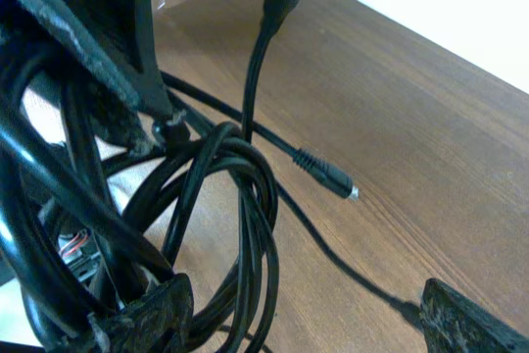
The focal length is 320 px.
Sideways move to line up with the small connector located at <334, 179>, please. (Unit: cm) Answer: right: 1.5
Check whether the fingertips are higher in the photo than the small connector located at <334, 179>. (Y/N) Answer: N.
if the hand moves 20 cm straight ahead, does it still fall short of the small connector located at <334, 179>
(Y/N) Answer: N.
